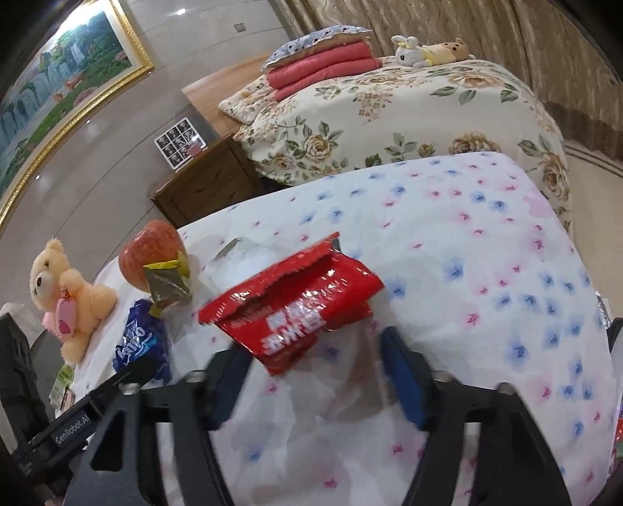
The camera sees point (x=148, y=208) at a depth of 1.180 m.
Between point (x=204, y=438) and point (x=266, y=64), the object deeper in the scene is point (x=266, y=64).
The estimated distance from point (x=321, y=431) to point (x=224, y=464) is 0.067 m.
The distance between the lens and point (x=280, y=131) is 0.953 m.
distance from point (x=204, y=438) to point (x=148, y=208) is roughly 1.566 m
